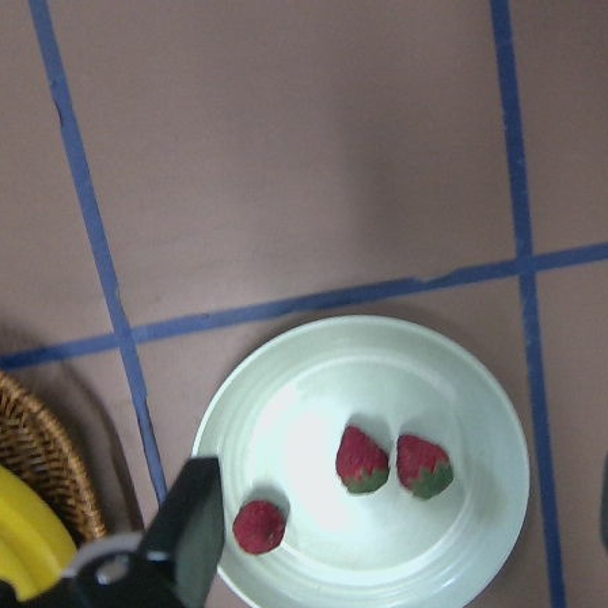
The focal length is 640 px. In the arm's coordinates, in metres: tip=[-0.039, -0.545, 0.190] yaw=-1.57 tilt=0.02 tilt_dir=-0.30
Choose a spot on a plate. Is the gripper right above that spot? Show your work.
Plate: at (376, 566)
Going straight down, the gripper lands at: (392, 326)
Gap right in the picture ≈ -0.011 m
Gap up in the picture ≈ -0.156 m
Picture right, in the arm's axes = (cos(yaw), sin(yaw)) = (cos(-1.57), sin(-1.57)) = (0.001, -1.000)
Picture up, in the arm's axes = (-sin(yaw), cos(yaw)) = (1.000, 0.001)
Move = gap right · picture right + gap up · picture up = -0.011 · (0.001, -1.000) + (-0.156) · (1.000, 0.001) = (-0.156, 0.011) m
Target = tip + move = (-0.039, -0.545) + (-0.156, 0.011) = (-0.195, -0.534) m
Distance to move = √((-0.156)² + 0.011²) = 0.156 m
Lined up (within 0.02 m)? 0.156 ≥ 0.02, so no
